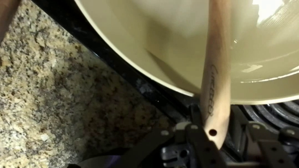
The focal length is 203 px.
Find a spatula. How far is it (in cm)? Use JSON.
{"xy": [216, 83], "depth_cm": 14.6}
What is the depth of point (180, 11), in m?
0.191
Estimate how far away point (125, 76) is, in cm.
23.1
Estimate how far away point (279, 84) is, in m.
0.195
